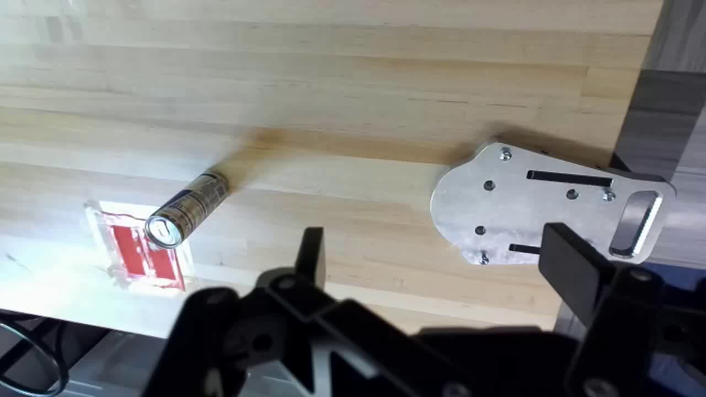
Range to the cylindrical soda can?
52.4 centimeters
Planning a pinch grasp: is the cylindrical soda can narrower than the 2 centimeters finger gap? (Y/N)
N
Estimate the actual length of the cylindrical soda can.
13.8 centimeters
